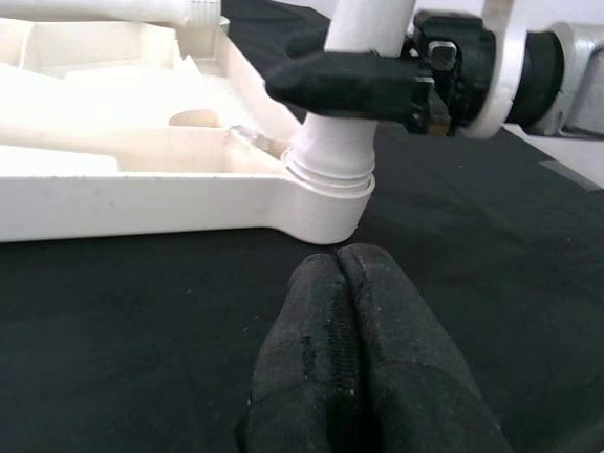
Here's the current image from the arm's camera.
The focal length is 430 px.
Input: Which one's further back, the point at 352,151 or the point at 395,230?
Output: the point at 395,230
Input: What depth would a depth sensor at the camera report for the point at 59,320, in inches?
Output: 7.0 inches
Input: Where along the depth axis is the point at 157,348, counting from the camera, in inches?
Output: 7.0 inches
Input: Which object lies further away from the lens, the point at 498,333 or the point at 372,113?
Output: the point at 498,333
Input: What is the distance between the camera and the point at 336,261, in inches?
Output: 3.6 inches
Input: Length of the straight line joining the point at 372,113 and the point at 395,230, in inches?
Output: 4.5 inches
Input: Estimate the real-world distance between the point at 498,333 and the point at 157,348. [inches]
Output: 6.9 inches
